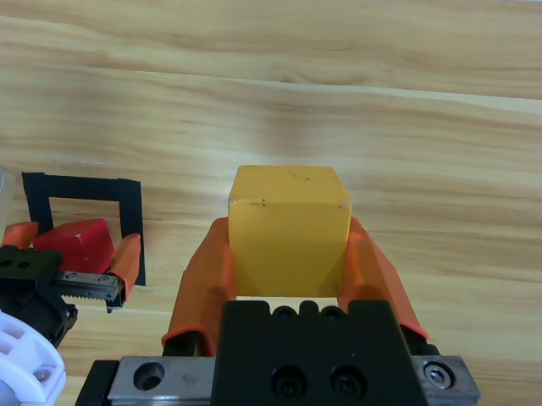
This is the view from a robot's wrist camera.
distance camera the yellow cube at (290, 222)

112 mm

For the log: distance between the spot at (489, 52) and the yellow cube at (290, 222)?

237 mm

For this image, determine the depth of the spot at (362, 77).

251 mm

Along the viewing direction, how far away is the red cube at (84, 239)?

260 mm

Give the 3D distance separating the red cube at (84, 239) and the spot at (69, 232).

18 mm

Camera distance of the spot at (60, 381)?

178 mm

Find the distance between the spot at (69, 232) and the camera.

267 mm

